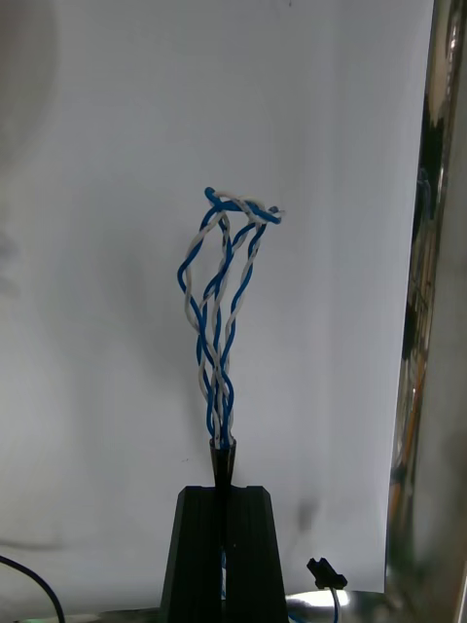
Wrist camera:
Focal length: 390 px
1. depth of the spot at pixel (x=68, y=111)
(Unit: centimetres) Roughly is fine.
Around 10cm.
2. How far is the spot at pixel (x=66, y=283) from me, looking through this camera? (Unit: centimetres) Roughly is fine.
It's 11cm away.
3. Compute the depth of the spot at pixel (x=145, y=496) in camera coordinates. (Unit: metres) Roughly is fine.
About 0.14m from the camera.
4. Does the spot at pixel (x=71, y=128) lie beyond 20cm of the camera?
No
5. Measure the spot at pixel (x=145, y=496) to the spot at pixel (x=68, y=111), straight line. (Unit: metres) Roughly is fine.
Straight line: 0.13m.
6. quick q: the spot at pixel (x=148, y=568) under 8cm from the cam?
No
